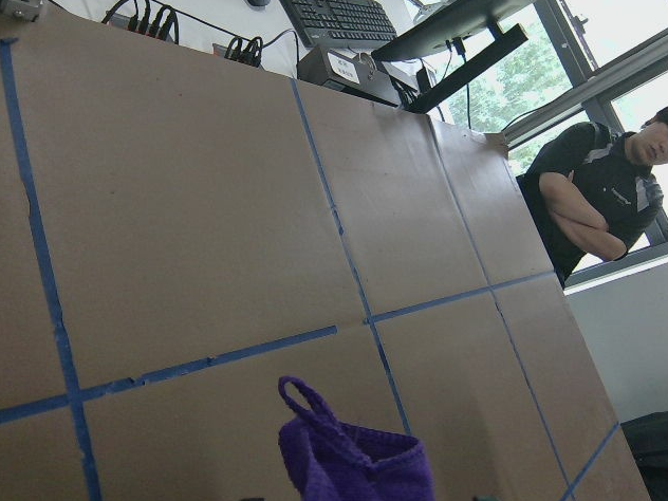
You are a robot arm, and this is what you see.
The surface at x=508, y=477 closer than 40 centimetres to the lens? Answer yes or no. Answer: No.
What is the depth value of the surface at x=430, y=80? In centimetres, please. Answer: The camera is 135.5 centimetres from the surface at x=430, y=80.
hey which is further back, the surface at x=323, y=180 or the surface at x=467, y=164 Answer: The more distant is the surface at x=467, y=164.
